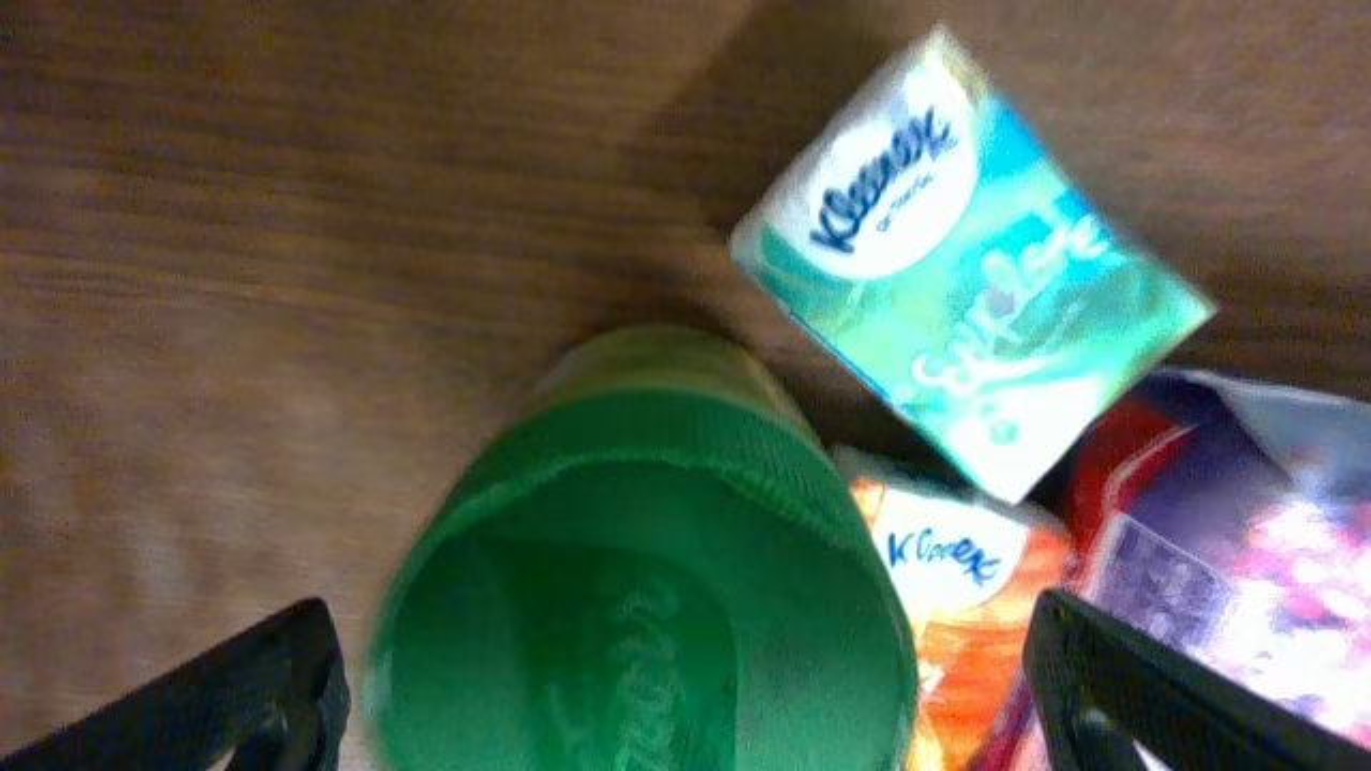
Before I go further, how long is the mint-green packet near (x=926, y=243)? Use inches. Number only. 2.8
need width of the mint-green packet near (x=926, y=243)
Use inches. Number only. 1.9
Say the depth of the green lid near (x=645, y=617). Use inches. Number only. 3.1
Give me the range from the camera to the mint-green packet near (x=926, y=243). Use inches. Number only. 4.8
